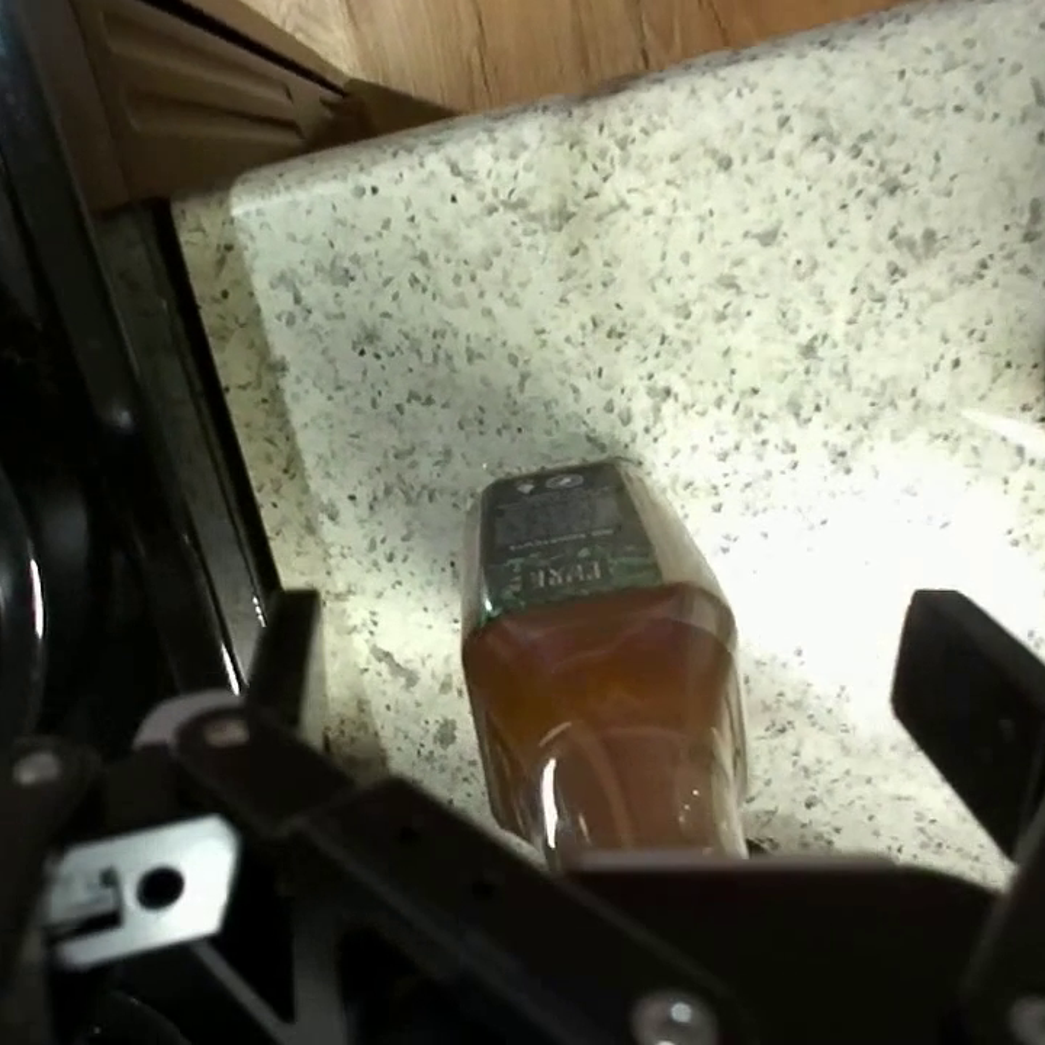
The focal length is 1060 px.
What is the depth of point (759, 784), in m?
0.388
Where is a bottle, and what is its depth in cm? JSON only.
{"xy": [603, 684], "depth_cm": 22.2}
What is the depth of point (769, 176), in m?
0.322
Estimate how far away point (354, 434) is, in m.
0.352
